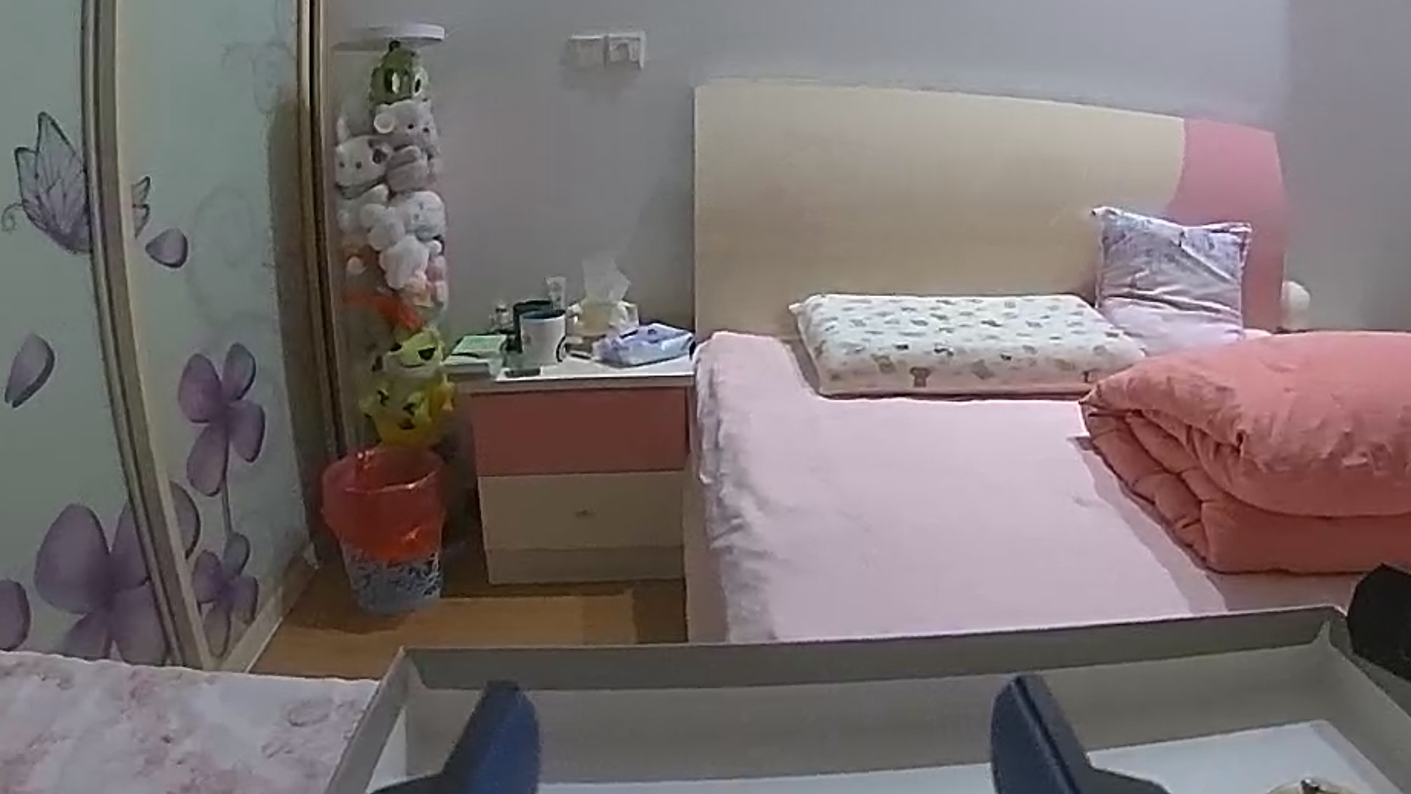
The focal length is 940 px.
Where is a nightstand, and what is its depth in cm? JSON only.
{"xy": [579, 446], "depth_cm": 182.4}
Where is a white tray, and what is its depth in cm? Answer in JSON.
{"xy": [843, 765], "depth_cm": 27.2}
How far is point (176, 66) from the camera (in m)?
1.25
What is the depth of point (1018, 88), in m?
2.01
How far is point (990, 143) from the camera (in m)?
1.99
